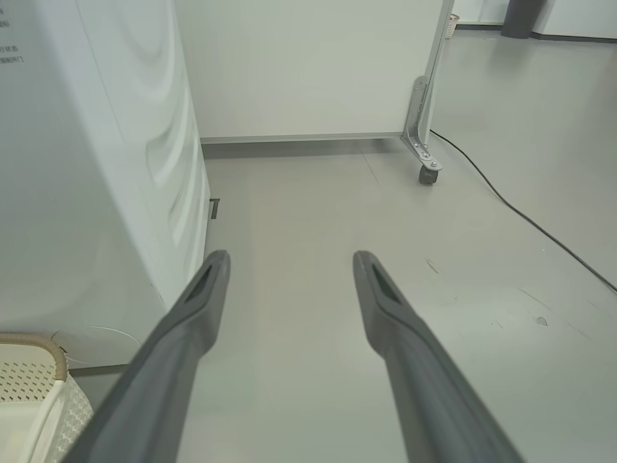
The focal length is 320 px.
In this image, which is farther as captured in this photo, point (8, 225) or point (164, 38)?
point (164, 38)

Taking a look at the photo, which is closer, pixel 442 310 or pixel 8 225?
pixel 8 225

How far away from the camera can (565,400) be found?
1.470ft

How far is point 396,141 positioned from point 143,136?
894 mm

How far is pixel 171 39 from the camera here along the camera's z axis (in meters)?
0.528

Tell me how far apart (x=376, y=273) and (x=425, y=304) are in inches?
19.95

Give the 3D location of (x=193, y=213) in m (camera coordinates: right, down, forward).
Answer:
(-0.213, -0.034, 0.562)

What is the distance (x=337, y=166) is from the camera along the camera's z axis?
0.945m

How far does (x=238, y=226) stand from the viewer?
72.0 centimetres

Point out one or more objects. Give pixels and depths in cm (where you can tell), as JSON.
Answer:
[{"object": "thin dark cable", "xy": [542, 231]}, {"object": "pale panel", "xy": [305, 71], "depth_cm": 78.1}]

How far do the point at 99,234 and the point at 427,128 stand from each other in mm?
881

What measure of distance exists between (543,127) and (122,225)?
1430 millimetres

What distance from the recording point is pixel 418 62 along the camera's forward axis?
807mm

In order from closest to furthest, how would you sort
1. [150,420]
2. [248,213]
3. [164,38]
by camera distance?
[150,420]
[164,38]
[248,213]

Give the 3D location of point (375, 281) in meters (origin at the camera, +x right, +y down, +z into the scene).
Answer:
(0.022, 0.017, 0.105)

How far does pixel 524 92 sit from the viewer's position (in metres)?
1.535

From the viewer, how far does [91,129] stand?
0.731 ft

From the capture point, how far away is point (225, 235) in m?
0.693
